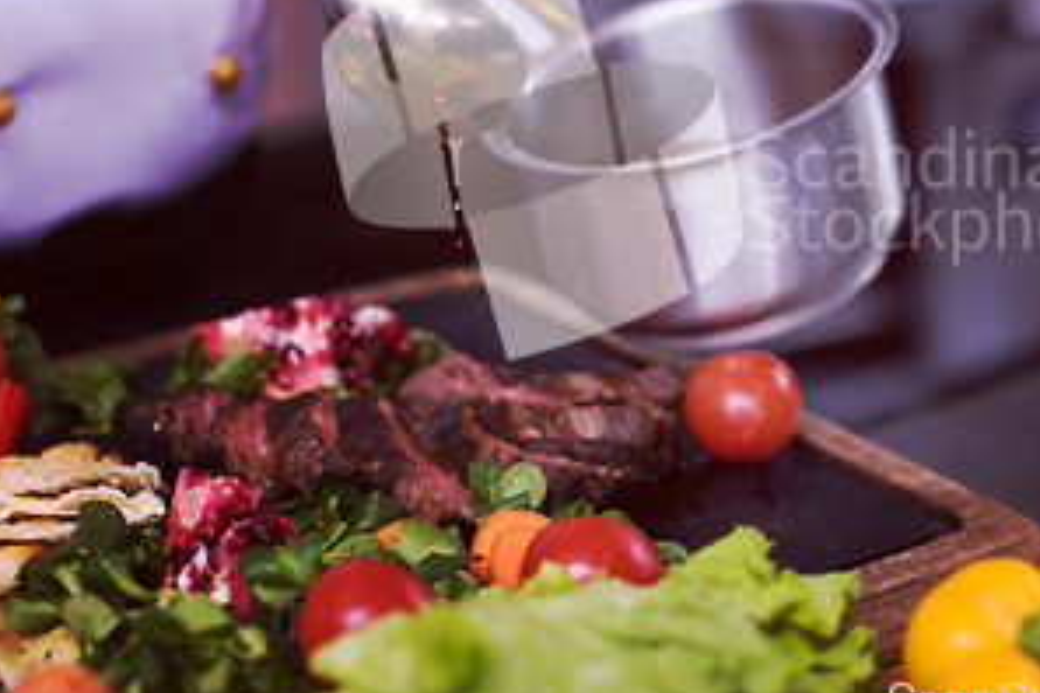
<question>Need depth of the stainless steel pot from the camera.
A) 17.2 in
B) 27.4 in</question>
<answer>B)</answer>
<question>Where along the depth axis is the cherry tomato at pixel 597,551, counting from the camera?
A) 24.9 in
B) 15.3 in</question>
<answer>A)</answer>
<question>i need the depth for point 600,446
A) 29.2 in
B) 44.7 in</question>
<answer>A)</answer>
<question>What's the depth of the metal ladle in this frame?
A) 28.0 in
B) 47.7 in</question>
<answer>A)</answer>
